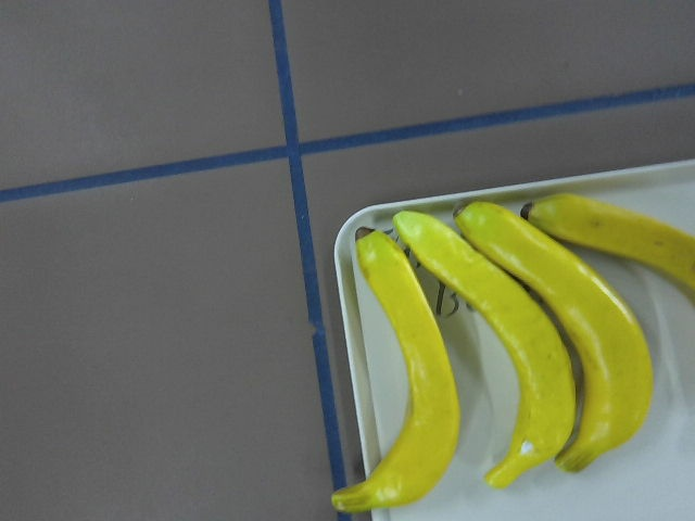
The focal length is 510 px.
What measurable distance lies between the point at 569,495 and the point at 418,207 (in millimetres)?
222

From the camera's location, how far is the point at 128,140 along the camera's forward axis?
15.60 inches

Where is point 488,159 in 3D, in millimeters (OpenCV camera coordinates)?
(101, -75, 364)

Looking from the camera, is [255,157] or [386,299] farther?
[255,157]

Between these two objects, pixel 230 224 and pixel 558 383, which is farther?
pixel 230 224

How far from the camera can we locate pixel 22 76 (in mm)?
411

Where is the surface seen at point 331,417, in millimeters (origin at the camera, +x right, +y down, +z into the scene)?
(-12, 111, 364)

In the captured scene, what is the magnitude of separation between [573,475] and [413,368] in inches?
5.36

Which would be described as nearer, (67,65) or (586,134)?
(586,134)

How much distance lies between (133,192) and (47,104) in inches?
4.18

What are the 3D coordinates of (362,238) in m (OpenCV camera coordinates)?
(0.009, -0.017, 0.341)

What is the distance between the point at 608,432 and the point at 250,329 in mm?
249

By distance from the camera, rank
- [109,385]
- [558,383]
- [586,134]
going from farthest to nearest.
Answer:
[109,385], [586,134], [558,383]

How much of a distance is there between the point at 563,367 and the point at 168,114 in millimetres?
339

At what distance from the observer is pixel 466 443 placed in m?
0.35

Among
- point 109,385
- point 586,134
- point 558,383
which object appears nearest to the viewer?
point 558,383

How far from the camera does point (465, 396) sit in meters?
0.35

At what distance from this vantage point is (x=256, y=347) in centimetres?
37.3

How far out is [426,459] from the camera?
1.071 ft

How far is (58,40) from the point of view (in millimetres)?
410

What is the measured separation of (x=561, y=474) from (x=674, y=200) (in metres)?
0.20

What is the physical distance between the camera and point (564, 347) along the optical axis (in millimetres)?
329

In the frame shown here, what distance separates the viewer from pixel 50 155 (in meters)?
0.40
